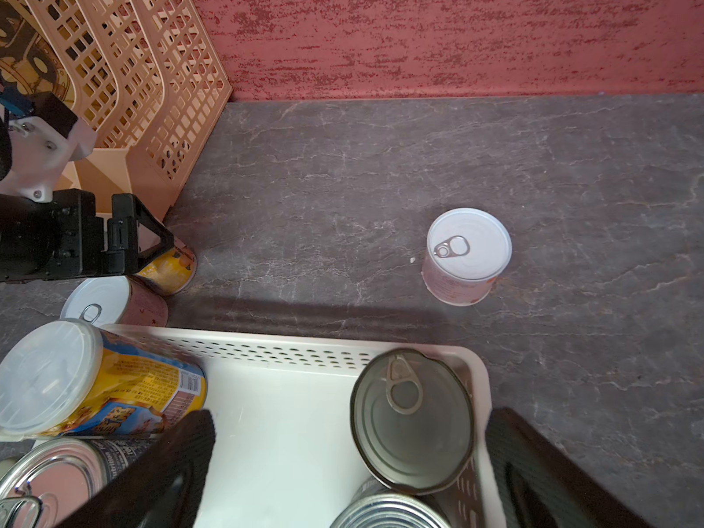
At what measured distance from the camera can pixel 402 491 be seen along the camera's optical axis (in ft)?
0.550

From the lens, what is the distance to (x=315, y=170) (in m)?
0.438

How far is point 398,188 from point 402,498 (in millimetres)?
323

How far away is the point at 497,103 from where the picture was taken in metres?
0.452

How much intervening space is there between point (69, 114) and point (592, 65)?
0.640 meters

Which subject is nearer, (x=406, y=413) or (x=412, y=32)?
(x=406, y=413)

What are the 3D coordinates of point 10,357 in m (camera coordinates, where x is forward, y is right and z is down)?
(0.191, -0.227, 0.058)

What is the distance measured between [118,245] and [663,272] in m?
0.521

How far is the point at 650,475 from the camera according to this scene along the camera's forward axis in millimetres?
241

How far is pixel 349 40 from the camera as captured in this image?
1.502ft

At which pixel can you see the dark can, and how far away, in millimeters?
[412,421], 181 millimeters

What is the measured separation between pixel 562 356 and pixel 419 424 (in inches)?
7.55

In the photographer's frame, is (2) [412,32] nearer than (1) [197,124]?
Yes

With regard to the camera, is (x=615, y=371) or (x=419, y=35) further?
(x=419, y=35)

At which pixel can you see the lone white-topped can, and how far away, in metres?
[466,251], 0.281 metres

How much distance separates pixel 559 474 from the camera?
0.068 meters

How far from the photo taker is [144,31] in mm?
372

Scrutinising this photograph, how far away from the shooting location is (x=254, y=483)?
0.877 feet

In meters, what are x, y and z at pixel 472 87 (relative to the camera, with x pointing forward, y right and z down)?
(0.488, 0.198, -0.271)
